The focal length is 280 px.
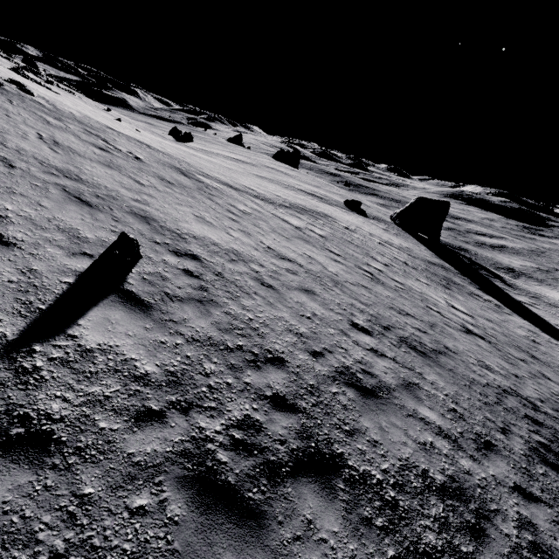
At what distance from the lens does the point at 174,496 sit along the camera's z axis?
3.46 m

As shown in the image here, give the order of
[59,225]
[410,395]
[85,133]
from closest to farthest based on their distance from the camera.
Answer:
[59,225]
[410,395]
[85,133]

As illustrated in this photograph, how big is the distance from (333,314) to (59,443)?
733 cm

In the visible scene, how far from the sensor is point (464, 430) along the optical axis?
7.11m

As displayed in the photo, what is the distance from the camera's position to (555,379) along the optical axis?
1366 cm

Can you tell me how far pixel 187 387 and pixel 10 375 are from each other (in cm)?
232

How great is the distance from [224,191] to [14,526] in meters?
15.6

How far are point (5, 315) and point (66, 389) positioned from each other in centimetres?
164

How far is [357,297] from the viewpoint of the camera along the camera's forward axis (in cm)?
1134

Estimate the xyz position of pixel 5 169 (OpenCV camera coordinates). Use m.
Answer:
(-7.26, -2.93, 7.41)

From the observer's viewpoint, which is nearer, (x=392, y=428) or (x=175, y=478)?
(x=175, y=478)

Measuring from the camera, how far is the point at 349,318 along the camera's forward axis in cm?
948

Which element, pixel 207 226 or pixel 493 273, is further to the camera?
pixel 493 273

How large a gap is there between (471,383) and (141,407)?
10.1 meters

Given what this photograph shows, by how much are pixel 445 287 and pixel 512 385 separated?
11081 mm

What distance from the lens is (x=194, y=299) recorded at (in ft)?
22.2

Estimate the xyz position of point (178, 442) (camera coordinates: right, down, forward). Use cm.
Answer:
(-143, 231, 397)

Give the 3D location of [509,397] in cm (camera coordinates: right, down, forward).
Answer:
(802, 413, 974)

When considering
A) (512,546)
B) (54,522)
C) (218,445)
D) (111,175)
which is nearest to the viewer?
(54,522)

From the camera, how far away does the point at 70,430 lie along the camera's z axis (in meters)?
3.50

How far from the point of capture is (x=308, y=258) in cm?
1280

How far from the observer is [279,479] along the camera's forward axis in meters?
4.21

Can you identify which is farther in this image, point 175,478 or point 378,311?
point 378,311
